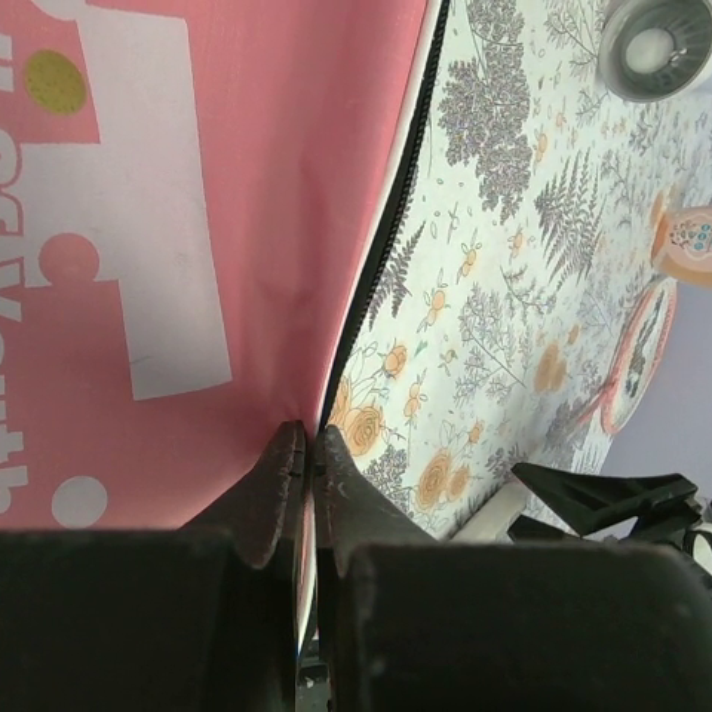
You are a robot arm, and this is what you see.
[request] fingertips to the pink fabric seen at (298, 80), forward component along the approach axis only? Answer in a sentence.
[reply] The fingertips would come level with the pink fabric seen at (298, 80) after a forward move of 2.7in.
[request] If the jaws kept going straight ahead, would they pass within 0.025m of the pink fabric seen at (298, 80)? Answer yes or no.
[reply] No
